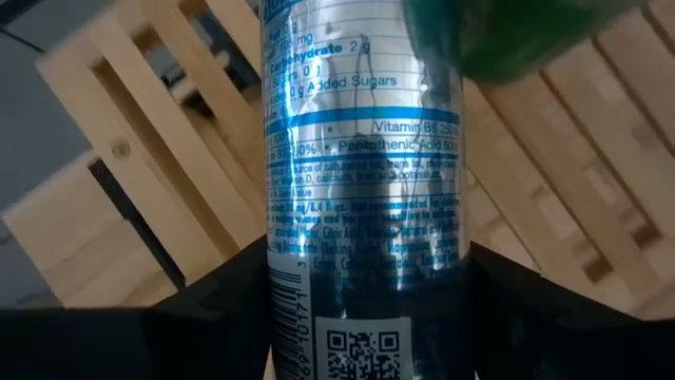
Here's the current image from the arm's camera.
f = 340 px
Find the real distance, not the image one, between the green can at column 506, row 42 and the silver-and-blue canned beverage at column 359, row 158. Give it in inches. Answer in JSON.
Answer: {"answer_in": 3.1}
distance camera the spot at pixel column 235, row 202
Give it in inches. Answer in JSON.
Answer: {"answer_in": 6.3}
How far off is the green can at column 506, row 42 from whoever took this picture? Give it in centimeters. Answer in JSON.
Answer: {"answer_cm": 11.0}
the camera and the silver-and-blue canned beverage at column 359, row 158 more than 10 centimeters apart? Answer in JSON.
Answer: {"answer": false}
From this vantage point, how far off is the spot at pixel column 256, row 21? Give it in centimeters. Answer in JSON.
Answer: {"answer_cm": 15.9}
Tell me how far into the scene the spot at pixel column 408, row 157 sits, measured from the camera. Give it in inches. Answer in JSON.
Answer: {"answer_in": 2.7}
